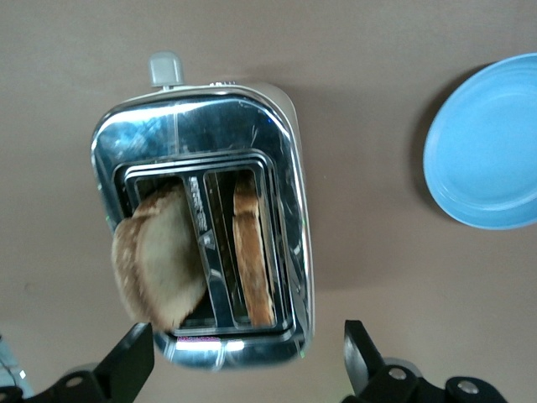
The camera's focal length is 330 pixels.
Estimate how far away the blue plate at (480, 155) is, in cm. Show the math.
Physical size ≈ 18.5 cm
Edge pixels: (480, 71), (480, 227)
Size in pixels = 227 - 71 = 156 px
Depth = focal length × physical size / size in pixels = 330 × 18.5 / 156 = 39.1 cm
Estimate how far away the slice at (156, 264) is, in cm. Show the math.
Physical size ≈ 9.8 cm
Edge pixels: (142, 202), (172, 328)
Size in pixels = √((172 - 142)² + (328 - 202)²) = 130 px
Depth = focal length × physical size / size in pixels = 330 × 9.8 / 130 = 24.9 cm
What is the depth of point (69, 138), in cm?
41.5
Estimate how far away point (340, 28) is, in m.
0.351
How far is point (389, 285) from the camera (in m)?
0.468
